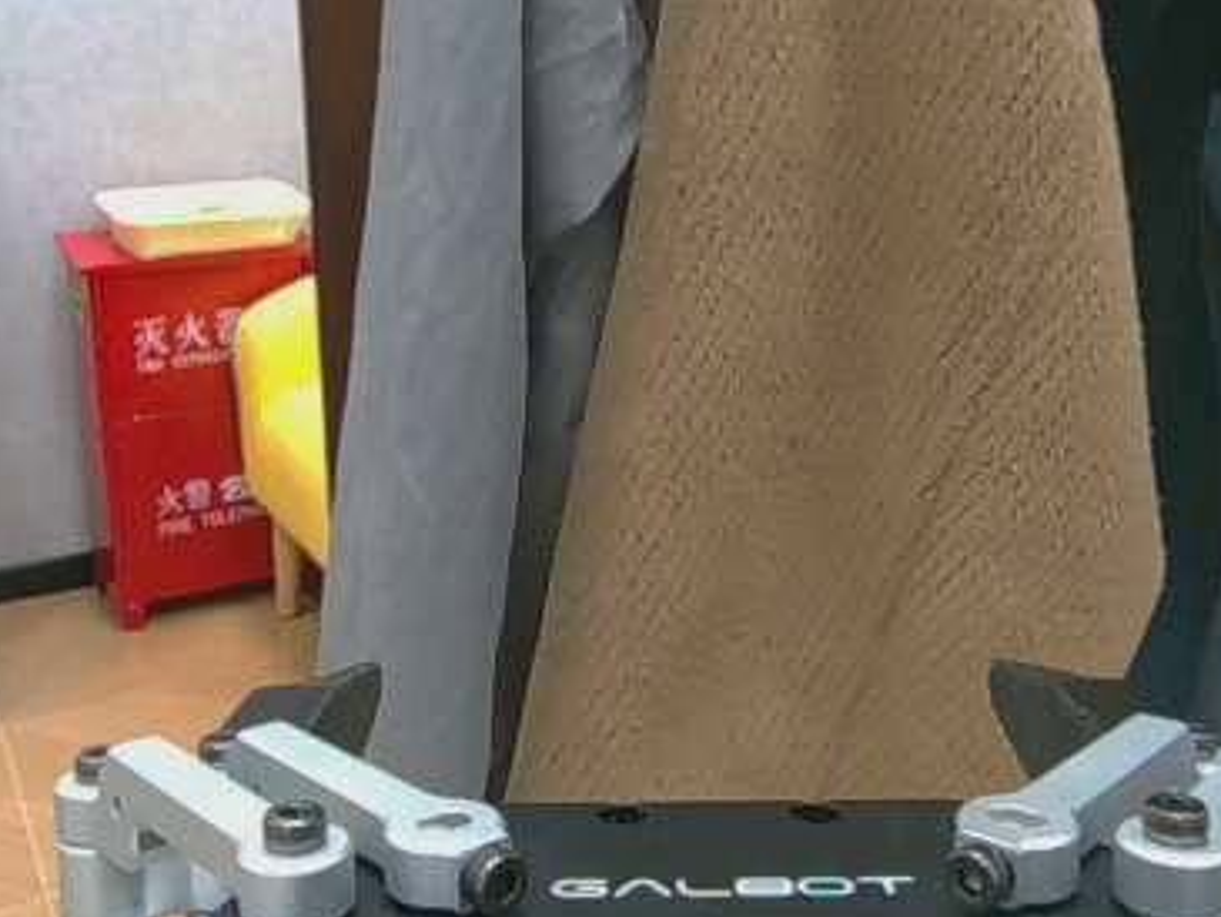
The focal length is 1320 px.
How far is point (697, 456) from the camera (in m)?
0.289
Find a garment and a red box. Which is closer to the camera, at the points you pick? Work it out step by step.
Garment: pixel (851, 550), depth ≈ 34.6 cm
Red box: pixel (182, 527), depth ≈ 198.9 cm
Compare the depths: 34.6 < 198.9
Closer to the camera: garment
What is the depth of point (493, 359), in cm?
30.6
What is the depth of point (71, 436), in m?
2.059
